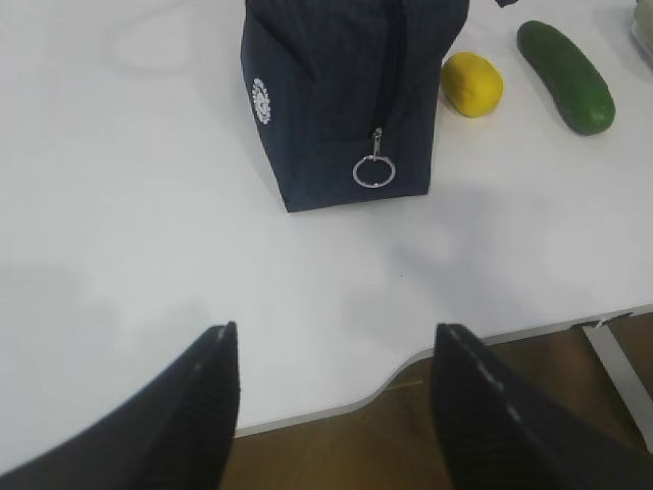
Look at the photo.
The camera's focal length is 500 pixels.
Left or right of the claw is the cucumber seen at <579, 89>? Reply in plain English. Right, I think.
how much to nudge the hand left or right for the lemon seen at <472, 84>
In millimetres, please. Reply in plain English. Maybe 120 mm to the right.
How far in the gripper's pointing direction does the cucumber seen at <579, 89> lie beyond the fingertips? In millimetres, please. Reply in plain English. Still 358 mm.
Estimate the straight-line distance from the gripper tips to the bag seen at <341, 74>. In millimetres, please. Reply in plain English. 207 mm from the fingertips.
Robot self-check: advance 600 mm in gripper direction; still short of the lemon seen at <472, 84>? Nope.
